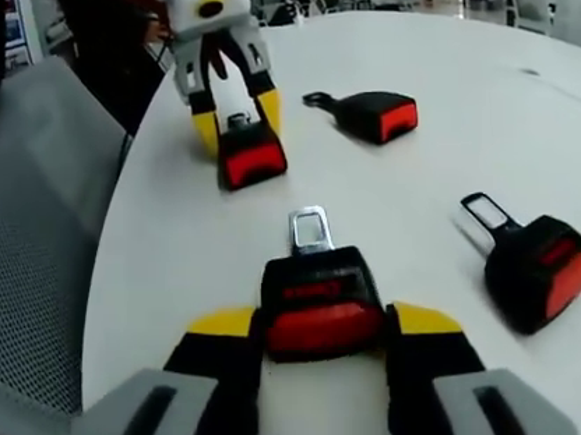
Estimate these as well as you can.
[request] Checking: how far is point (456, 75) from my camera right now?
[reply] Approx. 33.7 cm
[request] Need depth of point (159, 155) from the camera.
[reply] Approx. 31.6 cm
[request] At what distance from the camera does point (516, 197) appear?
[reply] Approx. 15.7 cm
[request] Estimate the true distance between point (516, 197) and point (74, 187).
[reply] Approx. 39.3 cm
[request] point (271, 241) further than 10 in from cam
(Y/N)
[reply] N
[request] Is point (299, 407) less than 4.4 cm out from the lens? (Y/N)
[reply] N
